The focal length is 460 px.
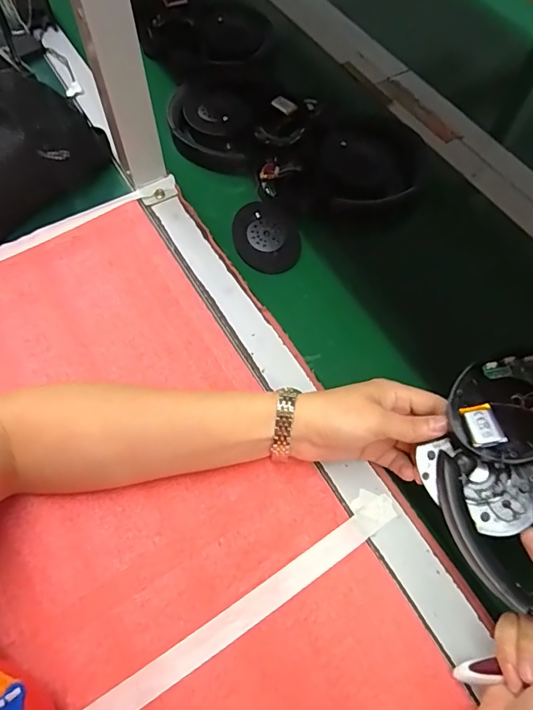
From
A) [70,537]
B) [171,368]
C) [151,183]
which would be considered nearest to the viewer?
[70,537]

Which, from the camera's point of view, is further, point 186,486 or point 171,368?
point 171,368

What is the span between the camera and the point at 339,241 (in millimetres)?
497

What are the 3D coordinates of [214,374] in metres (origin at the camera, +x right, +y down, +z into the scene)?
(-0.046, 0.018, 0.415)

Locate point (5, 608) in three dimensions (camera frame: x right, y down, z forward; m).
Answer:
(-0.185, 0.179, 0.326)

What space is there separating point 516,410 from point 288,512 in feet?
0.59

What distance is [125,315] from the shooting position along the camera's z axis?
44.0cm

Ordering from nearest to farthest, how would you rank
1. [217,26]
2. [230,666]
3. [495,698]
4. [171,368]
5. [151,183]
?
[495,698] < [230,666] < [171,368] < [151,183] < [217,26]

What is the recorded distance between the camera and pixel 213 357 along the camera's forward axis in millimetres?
423

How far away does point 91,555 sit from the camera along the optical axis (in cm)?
34.2

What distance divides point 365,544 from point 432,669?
8.8cm

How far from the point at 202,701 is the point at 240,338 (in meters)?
0.28

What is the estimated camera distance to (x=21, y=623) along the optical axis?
32.3 centimetres

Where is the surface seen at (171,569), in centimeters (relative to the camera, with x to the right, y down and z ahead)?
(-6.9, 15.8, 34.0)

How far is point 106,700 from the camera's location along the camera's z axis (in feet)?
1.00

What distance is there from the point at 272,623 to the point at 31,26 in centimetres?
80.8

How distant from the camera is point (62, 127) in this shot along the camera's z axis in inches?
19.63

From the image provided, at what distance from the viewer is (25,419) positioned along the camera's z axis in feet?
1.03

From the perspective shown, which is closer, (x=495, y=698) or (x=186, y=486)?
(x=495, y=698)

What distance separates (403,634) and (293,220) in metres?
0.39

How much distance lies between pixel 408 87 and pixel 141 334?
495 mm

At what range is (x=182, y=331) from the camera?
0.44 metres

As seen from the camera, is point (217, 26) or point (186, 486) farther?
point (217, 26)
